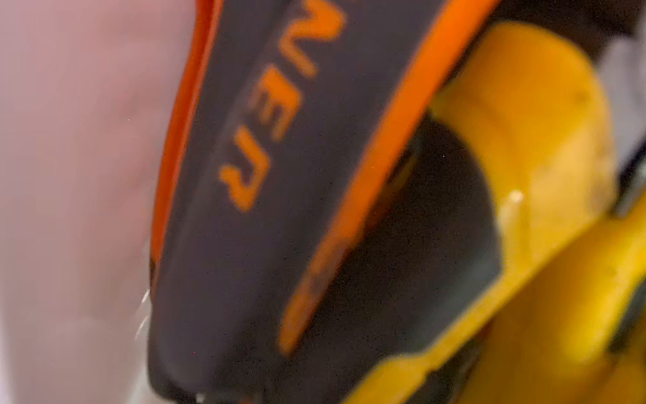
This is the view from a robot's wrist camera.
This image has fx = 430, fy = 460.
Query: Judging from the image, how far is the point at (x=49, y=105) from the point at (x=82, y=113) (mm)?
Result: ~9 mm
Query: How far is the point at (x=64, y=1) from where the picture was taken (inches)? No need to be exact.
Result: Roughly 4 in.
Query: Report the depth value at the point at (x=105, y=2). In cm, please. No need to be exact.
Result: Its depth is about 10 cm.
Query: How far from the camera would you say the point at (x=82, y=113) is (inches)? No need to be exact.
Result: 4 in, roughly.
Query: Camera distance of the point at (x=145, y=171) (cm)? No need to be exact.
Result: The point at (x=145, y=171) sits about 11 cm away.
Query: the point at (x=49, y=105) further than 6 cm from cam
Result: Yes.
